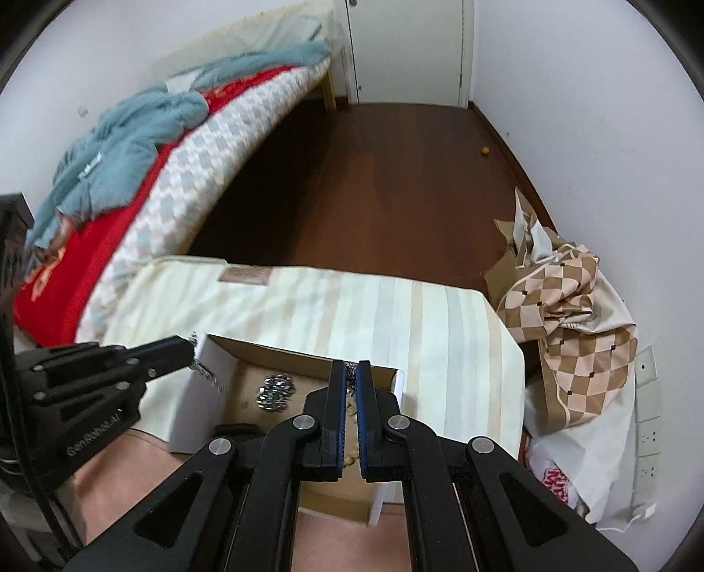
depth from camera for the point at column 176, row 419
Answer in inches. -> 7.2 in
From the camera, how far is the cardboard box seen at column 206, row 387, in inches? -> 8.8 in
